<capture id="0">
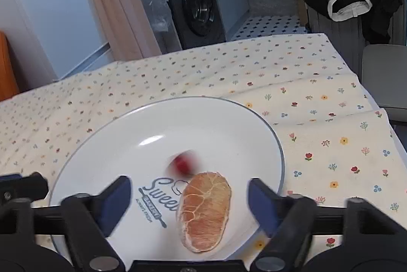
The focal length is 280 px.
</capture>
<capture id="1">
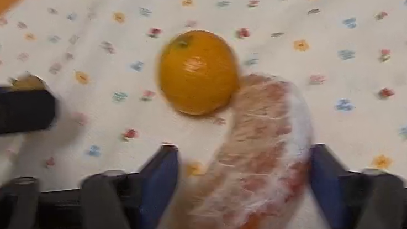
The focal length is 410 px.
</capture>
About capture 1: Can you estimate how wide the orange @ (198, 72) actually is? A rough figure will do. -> around 4 cm
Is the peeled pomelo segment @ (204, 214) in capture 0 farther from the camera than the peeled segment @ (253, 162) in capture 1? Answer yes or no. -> yes
